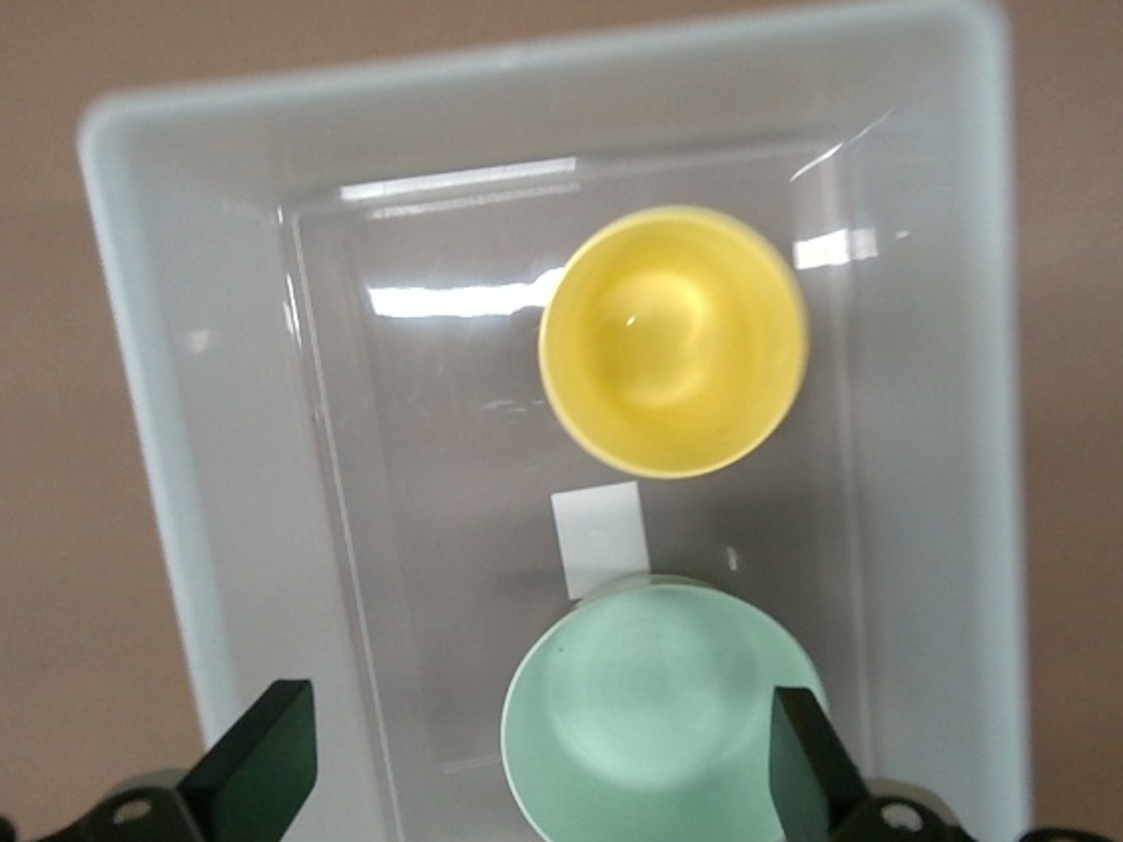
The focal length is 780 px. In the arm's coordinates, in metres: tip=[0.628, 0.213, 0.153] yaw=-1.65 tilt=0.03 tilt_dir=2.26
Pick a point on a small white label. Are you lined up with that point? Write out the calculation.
Small white label: at (599, 541)
Spot straight below the gripper: (577, 547)
Error right in the picture ≈ 0.009 m
Error up in the picture ≈ 0.003 m
Picture right, in the arm's axes = (cos(yaw), sin(yaw)) = (cos(-1.65), sin(-1.65)) = (-0.079, -0.997)
Picture up, in the arm's axes = (-sin(yaw), cos(yaw)) = (0.997, -0.079)
Move = error right × picture right + error up × picture up = 0.009 × (-0.079, -0.997) + 0.003 × (0.997, -0.079) = (0.002, -0.009) m
New position = tip + move = (0.628, 0.213) + (0.002, -0.009) = (0.630, 0.204) m
Distance to move = √(0.002² + (-0.009)²) = 0.009 m
Lined up (within 0.02 m)? 0.009 < 0.02, so yes
